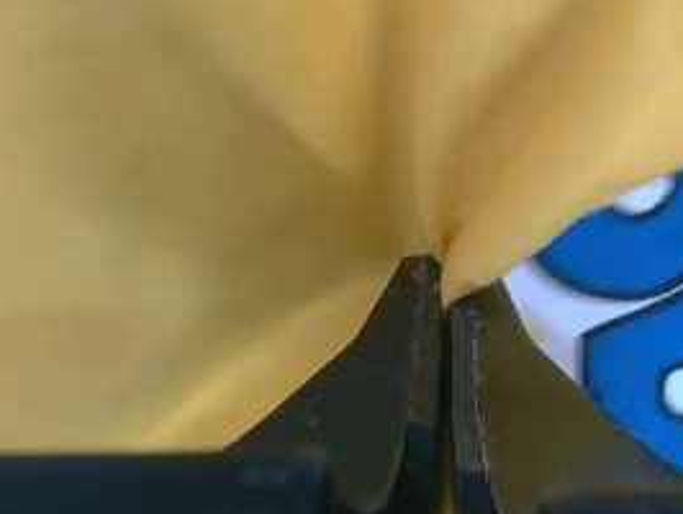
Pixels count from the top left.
- Which has the lower depth value, pixel (473, 386) or pixel (679, 147)?
- Pixel (473, 386)
- How far away from the viewer does pixel (668, 183) sit in millimetres? No need to be exact.
- ~151 mm
- How far away from the viewer does pixel (80, 163) sit in millimetres? No need to be exact.
- ~141 mm
- How far into the scene is pixel (21, 268), counting from the camera in millimetres? No need to be exact.
- ~146 mm
- how far between pixel (668, 183) and pixel (80, 163)
Give it in millimetres. No need to be exact.
- ~87 mm
- What is the distance between the camera and pixel (496, 47) in millimetres? No need to be exact.
- ~136 mm
- what is distance between pixel (21, 268) and pixel (679, 147)
Give it in millimetres. No need to be exact.
- ~95 mm
- Say the depth of pixel (535, 57). Give it in millimetres. No need to be exact.
- ~138 mm
